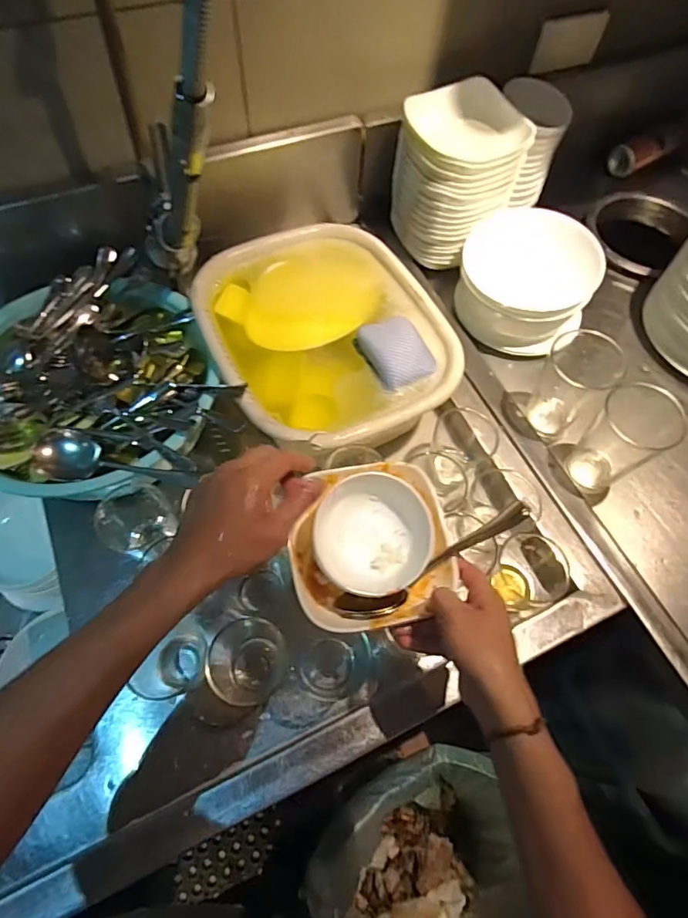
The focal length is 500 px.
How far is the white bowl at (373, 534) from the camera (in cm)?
46.4
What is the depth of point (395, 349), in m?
0.623
